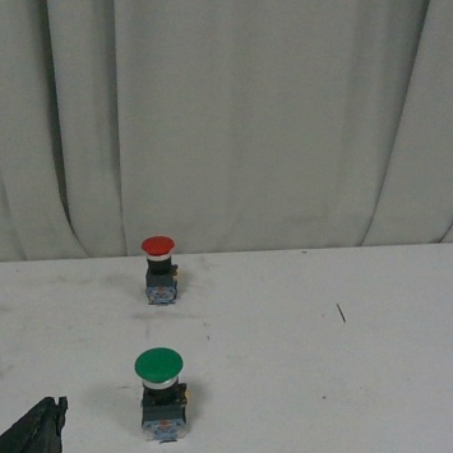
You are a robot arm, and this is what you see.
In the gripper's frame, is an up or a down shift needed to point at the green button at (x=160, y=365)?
down
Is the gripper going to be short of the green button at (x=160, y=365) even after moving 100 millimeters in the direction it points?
yes
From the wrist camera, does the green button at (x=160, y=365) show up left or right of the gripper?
left
